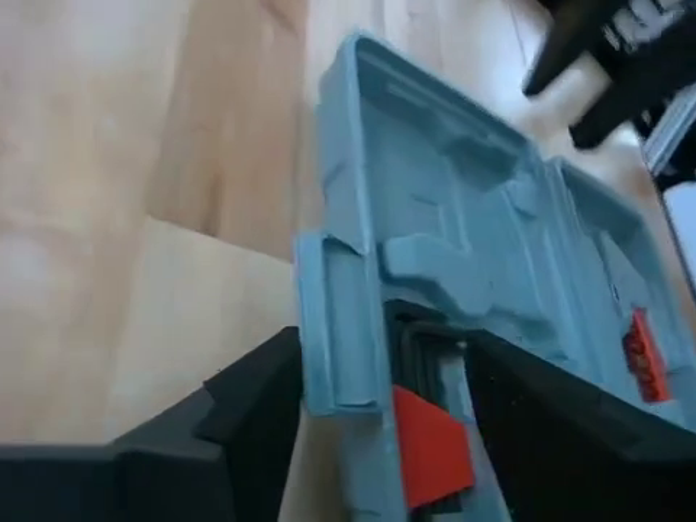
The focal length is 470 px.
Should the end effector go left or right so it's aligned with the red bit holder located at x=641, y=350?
Should be right.
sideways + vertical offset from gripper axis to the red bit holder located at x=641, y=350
The gripper should go 6.1 in to the right and 3.0 in down.
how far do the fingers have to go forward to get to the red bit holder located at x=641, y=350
Estimated 5.1 in.
